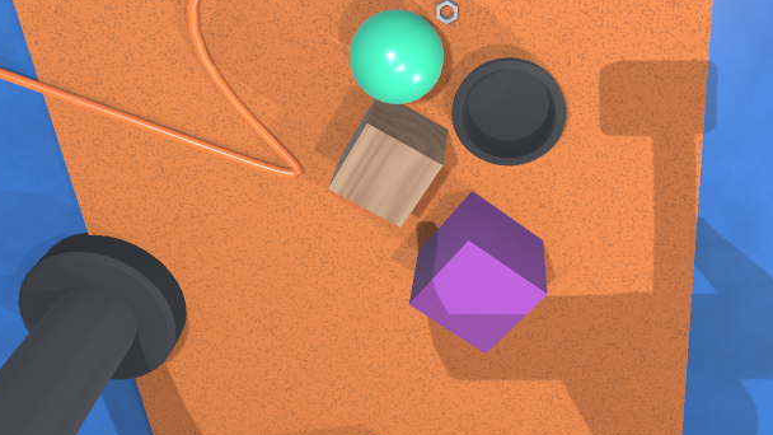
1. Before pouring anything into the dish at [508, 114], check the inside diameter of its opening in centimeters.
5
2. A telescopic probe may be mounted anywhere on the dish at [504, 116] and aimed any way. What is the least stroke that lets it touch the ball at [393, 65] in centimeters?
1
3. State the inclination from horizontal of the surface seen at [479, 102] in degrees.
0
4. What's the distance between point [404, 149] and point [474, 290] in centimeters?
8
